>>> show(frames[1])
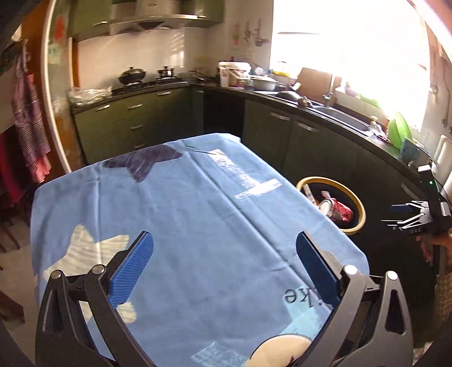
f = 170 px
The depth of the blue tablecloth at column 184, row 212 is 31.1 centimetres.
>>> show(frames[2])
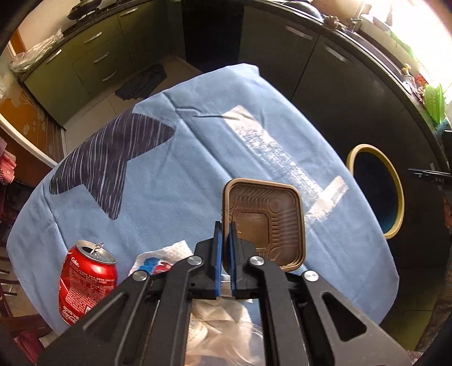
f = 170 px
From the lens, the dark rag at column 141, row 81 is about 123.5 centimetres away.
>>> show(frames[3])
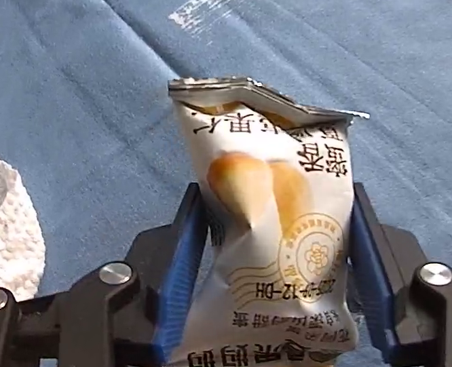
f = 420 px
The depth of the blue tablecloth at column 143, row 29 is 18.3 centimetres.
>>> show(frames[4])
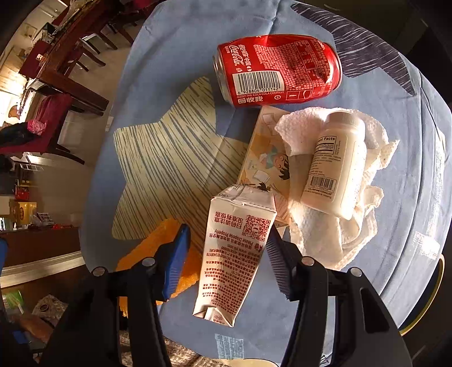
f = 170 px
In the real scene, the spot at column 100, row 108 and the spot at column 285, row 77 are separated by 158.1 centimetres, point to point.
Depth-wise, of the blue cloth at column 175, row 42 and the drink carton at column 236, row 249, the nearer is the drink carton.
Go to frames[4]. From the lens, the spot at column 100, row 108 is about 108.6 centimetres away.
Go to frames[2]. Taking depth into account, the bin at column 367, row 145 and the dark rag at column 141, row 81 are 165.8 centimetres apart.
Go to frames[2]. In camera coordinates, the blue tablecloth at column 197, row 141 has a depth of 22.4 centimetres.
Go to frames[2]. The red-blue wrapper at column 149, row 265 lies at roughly 14.5 centimetres from the camera.
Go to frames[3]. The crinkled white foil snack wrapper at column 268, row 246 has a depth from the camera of 9.5 centimetres.
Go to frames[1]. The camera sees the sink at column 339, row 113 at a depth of 90.0 centimetres.
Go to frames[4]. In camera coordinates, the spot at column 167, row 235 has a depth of 13.1 centimetres.
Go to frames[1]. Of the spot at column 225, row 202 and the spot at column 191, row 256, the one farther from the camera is the spot at column 225, row 202.
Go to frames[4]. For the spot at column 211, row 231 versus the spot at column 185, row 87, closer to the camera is the spot at column 211, row 231.
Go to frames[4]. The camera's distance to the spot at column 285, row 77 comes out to 11.2 centimetres.
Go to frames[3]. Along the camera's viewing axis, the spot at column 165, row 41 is 17.9 centimetres out.
